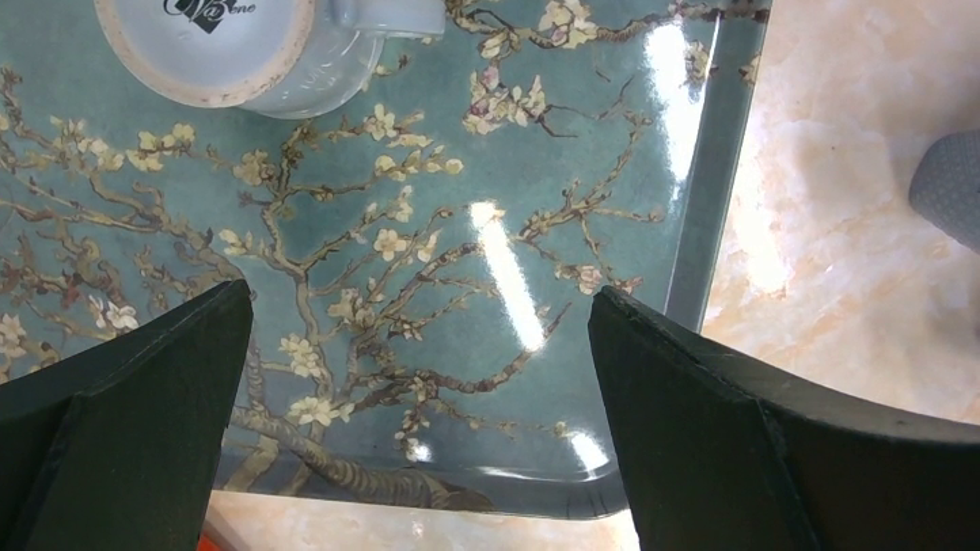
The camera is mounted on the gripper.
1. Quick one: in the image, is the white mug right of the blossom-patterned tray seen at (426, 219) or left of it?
left
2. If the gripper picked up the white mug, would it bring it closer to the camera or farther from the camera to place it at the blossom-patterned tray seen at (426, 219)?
farther
